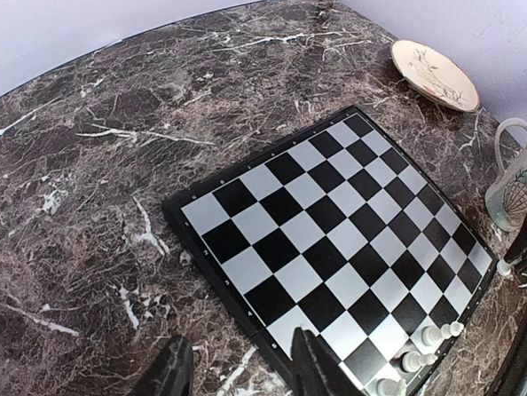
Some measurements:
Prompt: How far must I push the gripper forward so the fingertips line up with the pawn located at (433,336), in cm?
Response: The pawn located at (433,336): 7.5 cm.

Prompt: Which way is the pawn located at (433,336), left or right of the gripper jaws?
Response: The answer is right.

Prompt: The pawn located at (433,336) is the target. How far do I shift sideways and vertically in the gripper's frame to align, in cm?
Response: Aligning the claw with the pawn located at (433,336) in the gripper's own frame takes 17.5 cm right and 12.3 cm down.

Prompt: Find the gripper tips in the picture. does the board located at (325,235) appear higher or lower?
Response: In the picture, the board located at (325,235) appears higher than the gripper tips.

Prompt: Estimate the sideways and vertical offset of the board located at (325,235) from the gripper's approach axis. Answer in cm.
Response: Move the gripper 7.9 cm right and 6.7 cm down.

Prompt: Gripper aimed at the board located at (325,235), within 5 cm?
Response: nope

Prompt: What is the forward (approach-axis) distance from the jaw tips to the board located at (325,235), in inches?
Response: 6.5 in from the fingertips.

